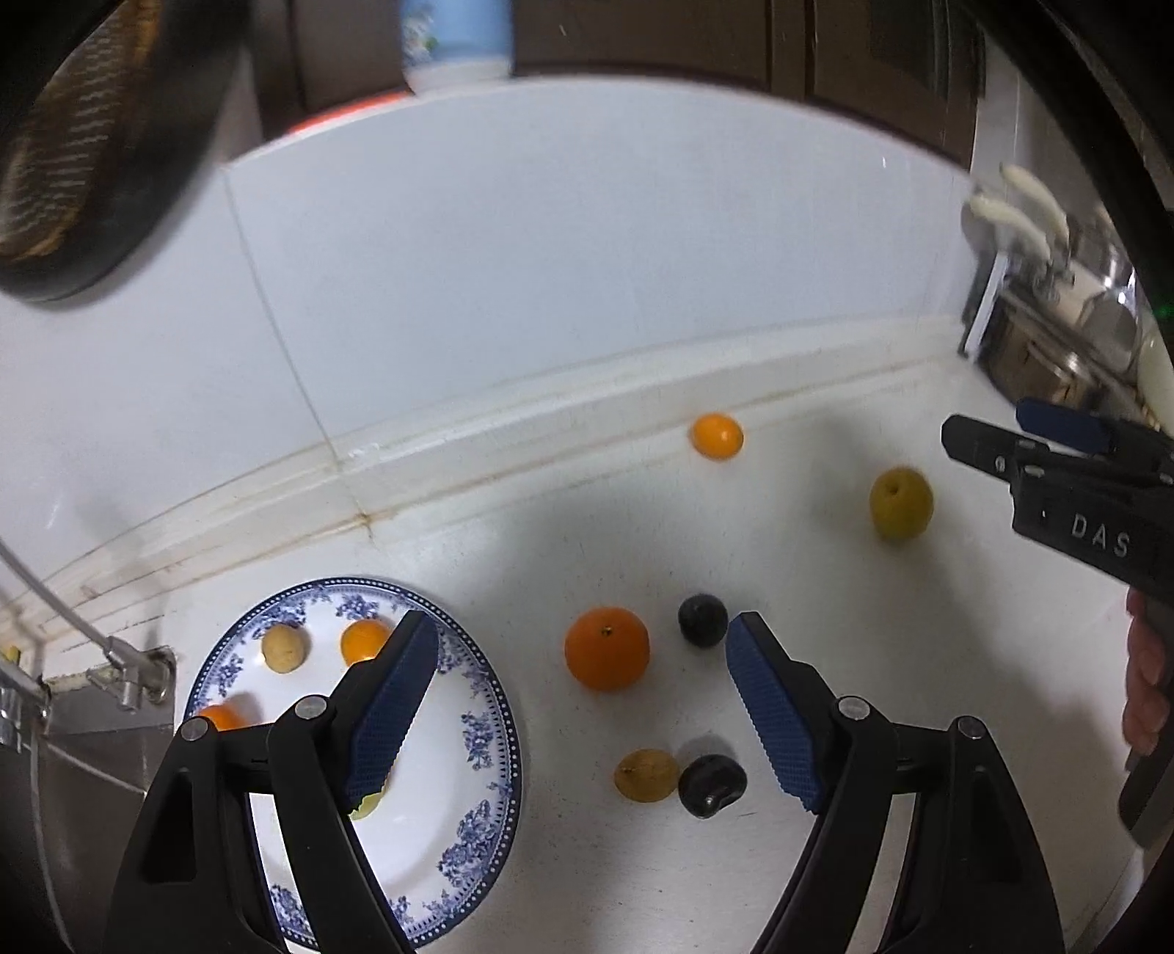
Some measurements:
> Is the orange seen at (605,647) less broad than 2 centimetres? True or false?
False
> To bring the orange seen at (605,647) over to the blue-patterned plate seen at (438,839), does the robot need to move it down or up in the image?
Down
